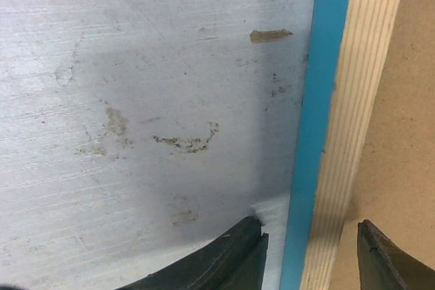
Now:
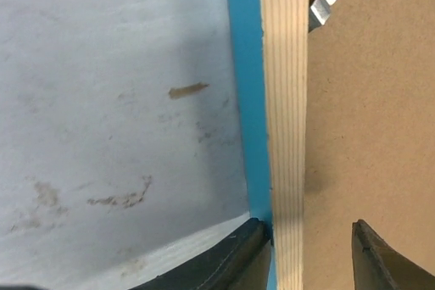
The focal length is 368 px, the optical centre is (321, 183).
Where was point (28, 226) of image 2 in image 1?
[95, 152]
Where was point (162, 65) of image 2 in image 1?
[248, 2]
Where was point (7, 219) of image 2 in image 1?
[76, 140]
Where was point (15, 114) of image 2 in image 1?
[100, 29]
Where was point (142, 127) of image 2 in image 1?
[218, 68]
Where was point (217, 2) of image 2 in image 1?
out of view
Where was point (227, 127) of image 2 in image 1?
[303, 85]
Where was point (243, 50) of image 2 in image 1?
out of view
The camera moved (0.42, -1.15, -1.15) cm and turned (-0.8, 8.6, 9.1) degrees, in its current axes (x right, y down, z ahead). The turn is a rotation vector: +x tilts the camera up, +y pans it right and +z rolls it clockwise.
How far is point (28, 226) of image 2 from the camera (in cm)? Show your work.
Match in image 1: (95, 152)
Lens distortion: too large to triangulate
Estimated depth ≈ 10.7 cm
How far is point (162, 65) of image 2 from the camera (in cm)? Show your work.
Match in image 1: (248, 2)
Lens distortion: small
Corrected for the turn = (248, 2) rotated by (0.8, -8.6, -9.1) degrees = (157, 6)
Shift in y = 6 - 65 = -59 px
Pixels from centre = 6 - 183 = -177 px
Depth = (focal length * move down - pixels from centre * move ahead) / shift = (368 * (-1.15) - (-177) * (-1.15)) / (-59) = (-423.2 - 203.55) / (-59) = -626.75 / (-59) = 10.6 cm
